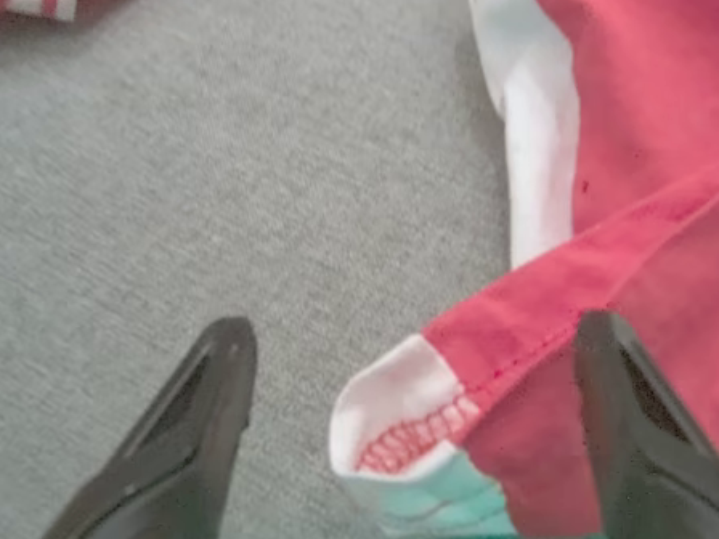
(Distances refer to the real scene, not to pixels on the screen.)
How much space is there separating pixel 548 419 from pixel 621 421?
30 mm

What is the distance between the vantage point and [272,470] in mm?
139

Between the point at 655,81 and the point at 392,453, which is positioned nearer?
the point at 392,453

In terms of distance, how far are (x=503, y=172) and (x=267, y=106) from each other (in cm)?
6.0

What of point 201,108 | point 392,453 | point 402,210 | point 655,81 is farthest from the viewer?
point 201,108

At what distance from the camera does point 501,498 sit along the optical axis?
0.375 feet

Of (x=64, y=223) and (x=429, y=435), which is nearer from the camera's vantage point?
(x=429, y=435)

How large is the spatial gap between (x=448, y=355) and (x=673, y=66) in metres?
0.081

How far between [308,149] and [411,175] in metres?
0.025

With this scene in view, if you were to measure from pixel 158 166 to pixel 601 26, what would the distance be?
3.97 inches

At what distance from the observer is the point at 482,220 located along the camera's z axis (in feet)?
0.569

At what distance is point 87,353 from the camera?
0.154m

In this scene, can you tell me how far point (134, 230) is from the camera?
172 mm

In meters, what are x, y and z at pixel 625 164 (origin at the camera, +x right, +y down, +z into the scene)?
(0.051, -0.020, 0.150)

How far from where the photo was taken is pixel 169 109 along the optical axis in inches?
7.67

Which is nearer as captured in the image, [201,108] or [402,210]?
[402,210]

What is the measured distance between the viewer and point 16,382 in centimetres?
15.1

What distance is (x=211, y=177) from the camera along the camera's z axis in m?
0.181

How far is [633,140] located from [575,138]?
0.014 meters

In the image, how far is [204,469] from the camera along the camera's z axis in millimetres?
88

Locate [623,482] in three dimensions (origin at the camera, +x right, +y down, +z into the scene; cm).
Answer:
(2.7, 2.2, 8.1)

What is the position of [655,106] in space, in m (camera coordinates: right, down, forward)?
(0.057, -0.031, 0.150)

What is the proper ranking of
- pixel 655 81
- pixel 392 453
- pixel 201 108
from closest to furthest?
1. pixel 392 453
2. pixel 655 81
3. pixel 201 108
